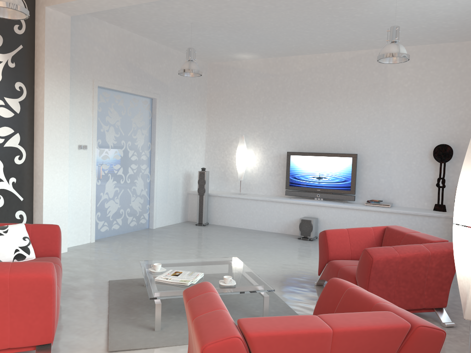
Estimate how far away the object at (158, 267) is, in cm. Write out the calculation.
Opposite edges: (148, 269), (166, 269)
Physical span: about 17.4 cm
Span in pixels = 166 - 148 = 18 px
Focal length: about 410 px
Depth = focal length * physical span / span in pixels = 410 * 17.4 / 18 = 396.3 cm
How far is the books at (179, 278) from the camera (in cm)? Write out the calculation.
Opposite edges: (158, 276), (199, 279)
Physical span: about 39.4 cm
Span in pixels = sqrt((199 - 158)^2 + (279 - 276)^2) = 41 px
Depth = focal length * physical span / span in pixels = 410 * 39.4 / 41 = 394.0 cm
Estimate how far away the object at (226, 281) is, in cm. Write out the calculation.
Opposite edges: (218, 282), (236, 282)
Physical span: about 15.7 cm
Span in pixels = 236 - 218 = 18 px
Depth = focal length * physical span / span in pixels = 410 * 15.7 / 18 = 357.6 cm
